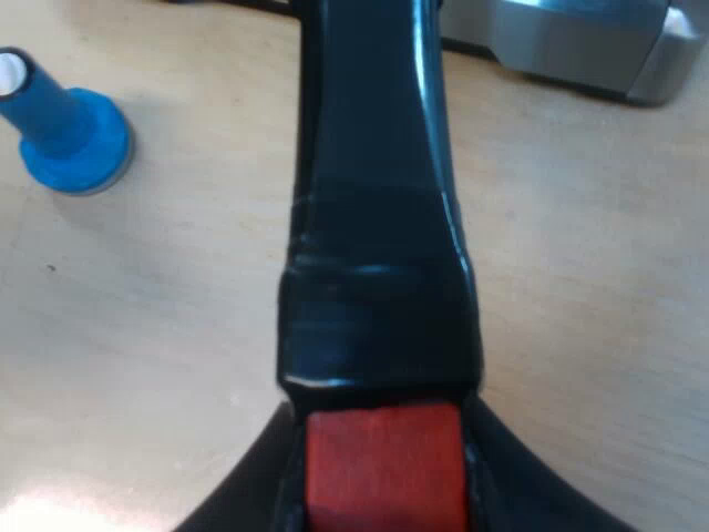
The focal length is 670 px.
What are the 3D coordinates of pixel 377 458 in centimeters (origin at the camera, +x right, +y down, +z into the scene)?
(0.2, 2.2, 8.3)

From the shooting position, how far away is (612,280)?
0.307 m

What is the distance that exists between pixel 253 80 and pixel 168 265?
0.331ft

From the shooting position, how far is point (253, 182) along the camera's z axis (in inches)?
12.82

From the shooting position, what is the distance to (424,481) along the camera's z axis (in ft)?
0.273

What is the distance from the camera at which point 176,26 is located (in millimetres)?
345

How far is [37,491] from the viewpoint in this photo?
0.297 metres

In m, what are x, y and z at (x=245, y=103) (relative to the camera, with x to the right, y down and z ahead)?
(-0.059, -0.086, 0.335)

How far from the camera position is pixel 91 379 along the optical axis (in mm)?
307

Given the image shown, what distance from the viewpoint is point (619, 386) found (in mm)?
296

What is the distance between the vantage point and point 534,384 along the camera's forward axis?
0.298 metres

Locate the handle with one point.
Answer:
[377, 222]

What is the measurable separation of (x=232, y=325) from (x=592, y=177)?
0.181 metres

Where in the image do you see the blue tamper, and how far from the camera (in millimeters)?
(62,126), 288 millimeters

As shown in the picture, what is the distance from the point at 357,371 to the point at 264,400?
0.742 ft

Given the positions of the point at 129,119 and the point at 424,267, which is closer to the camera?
the point at 424,267

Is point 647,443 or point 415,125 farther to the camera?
point 647,443

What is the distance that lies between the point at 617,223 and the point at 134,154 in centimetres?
23.1

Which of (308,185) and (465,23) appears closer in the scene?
(308,185)
